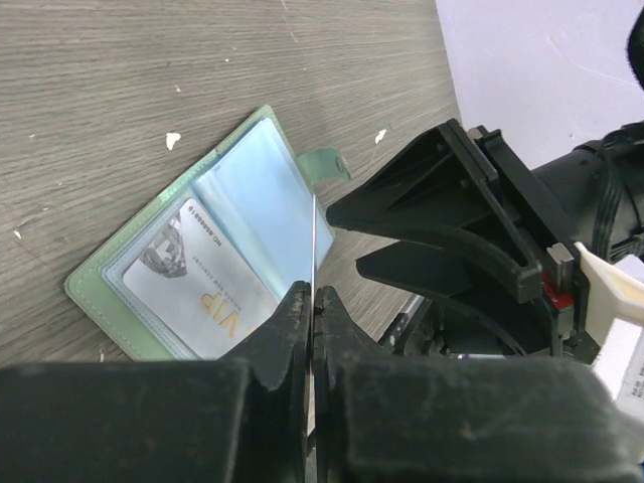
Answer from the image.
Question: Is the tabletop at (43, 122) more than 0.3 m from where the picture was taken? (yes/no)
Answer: no

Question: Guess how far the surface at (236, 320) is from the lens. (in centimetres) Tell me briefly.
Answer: The surface at (236, 320) has a depth from the camera of 22.5 cm.

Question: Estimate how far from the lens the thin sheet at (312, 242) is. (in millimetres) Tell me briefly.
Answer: The thin sheet at (312, 242) lies at roughly 285 mm from the camera.

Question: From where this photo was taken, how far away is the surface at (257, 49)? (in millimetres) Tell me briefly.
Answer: The depth of the surface at (257, 49) is 270 mm.

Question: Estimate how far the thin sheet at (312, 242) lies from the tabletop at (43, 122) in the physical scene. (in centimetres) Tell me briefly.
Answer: Straight-line distance, the tabletop at (43, 122) to the thin sheet at (312, 242): 16.4 cm.

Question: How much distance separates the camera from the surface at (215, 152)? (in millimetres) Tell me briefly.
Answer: The depth of the surface at (215, 152) is 226 mm.

